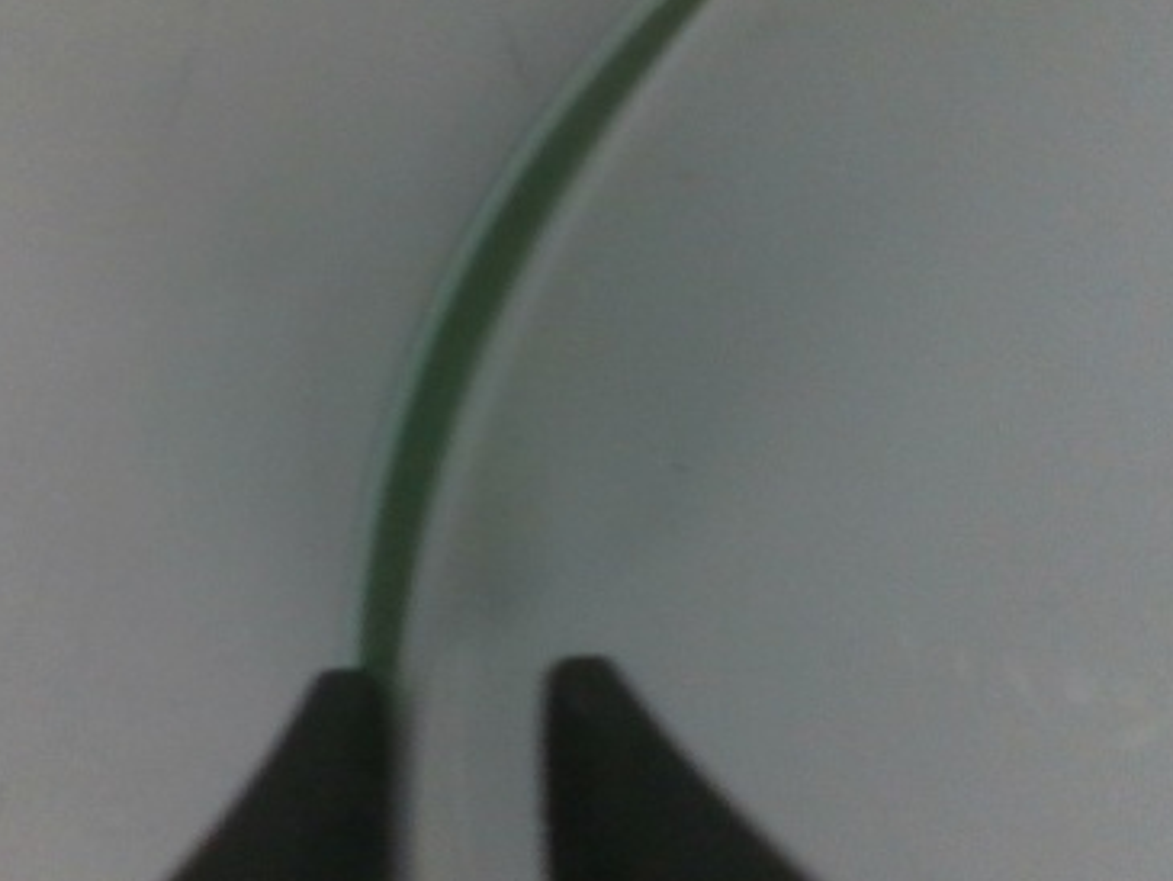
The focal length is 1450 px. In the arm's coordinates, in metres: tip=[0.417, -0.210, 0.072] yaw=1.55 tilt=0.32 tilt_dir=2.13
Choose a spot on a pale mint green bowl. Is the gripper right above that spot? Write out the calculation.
Pale mint green bowl: at (441, 374)
Spot straight below the gripper: (351, 610)
Offset right in the picture ≈ 0.011 m
Offset up in the picture ≈ 0.025 m
Picture right, in the arm's axes = (cos(yaw), sin(yaw)) = (cos(1.55), sin(1.55)) = (0.021, 1.000)
Picture up, in the arm's axes = (-sin(yaw), cos(yaw)) = (-1.000, 0.021)
Move = offset right · picture right + offset up · picture up = 0.011 · (0.021, 1.000) + 0.025 · (-1.000, 0.021) = (-0.025, 0.012) m
Goal = tip + move = (0.417, -0.210) + (-0.025, 0.012) = (0.392, -0.198) m
Distance to move = √((-0.025)² + 0.012²) = 0.028 m
Lined up (within 0.02 m)? 0.028 ≥ 0.02, so no
